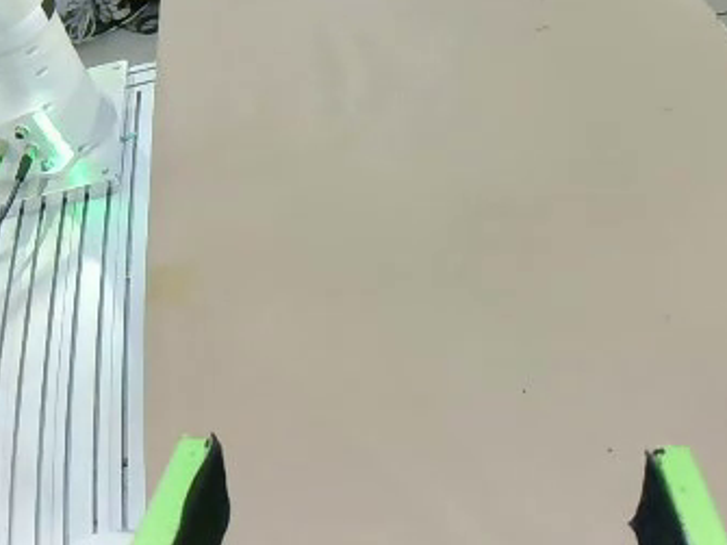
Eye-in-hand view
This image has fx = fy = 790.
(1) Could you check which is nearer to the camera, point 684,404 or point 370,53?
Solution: point 684,404
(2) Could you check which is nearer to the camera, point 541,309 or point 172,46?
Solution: point 541,309
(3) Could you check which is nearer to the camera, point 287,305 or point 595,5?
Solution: point 287,305
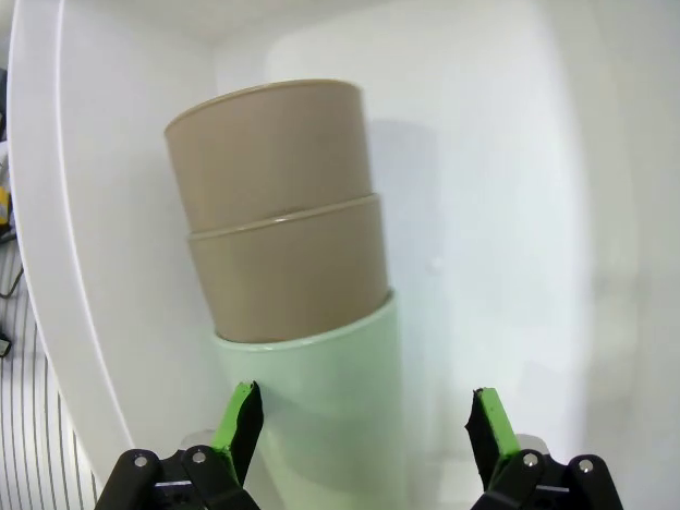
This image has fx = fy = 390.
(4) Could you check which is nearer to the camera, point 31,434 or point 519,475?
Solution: point 519,475
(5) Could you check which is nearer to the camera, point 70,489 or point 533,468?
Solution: point 533,468
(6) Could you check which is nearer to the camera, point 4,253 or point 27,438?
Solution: point 27,438
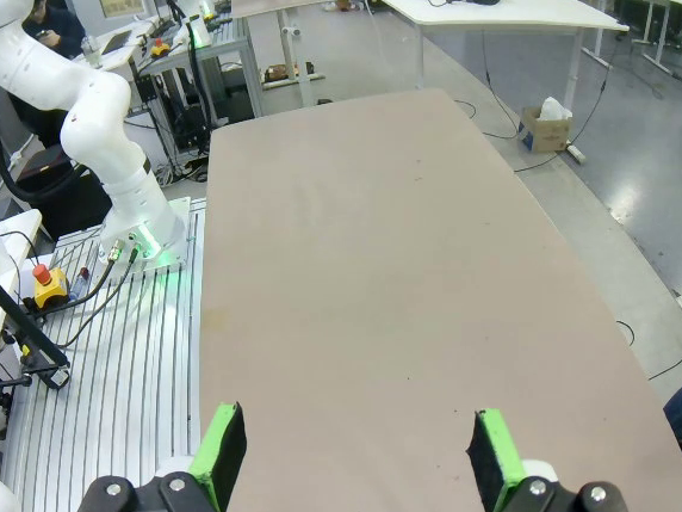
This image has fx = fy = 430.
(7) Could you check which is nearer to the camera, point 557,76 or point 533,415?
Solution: point 533,415
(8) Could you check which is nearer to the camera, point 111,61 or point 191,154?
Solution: point 111,61
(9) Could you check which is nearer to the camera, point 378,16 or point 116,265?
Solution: point 116,265
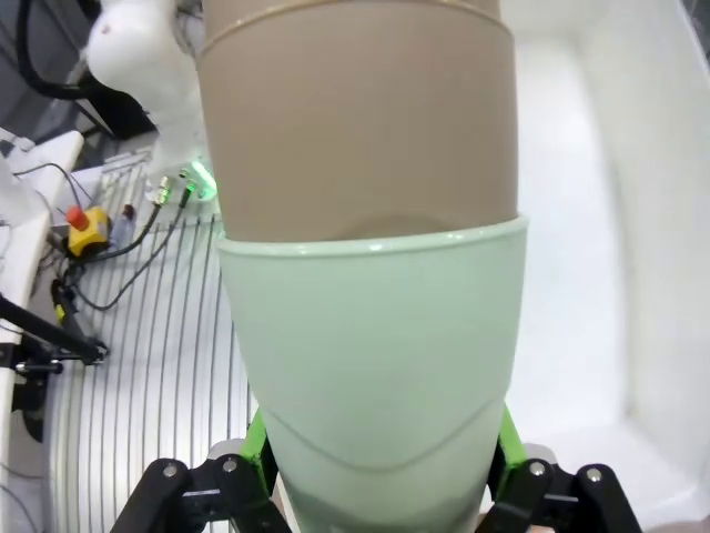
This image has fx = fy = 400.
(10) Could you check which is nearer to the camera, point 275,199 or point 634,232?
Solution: point 275,199
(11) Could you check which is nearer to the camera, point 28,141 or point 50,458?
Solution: point 50,458
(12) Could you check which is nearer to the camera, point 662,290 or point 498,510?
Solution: point 498,510
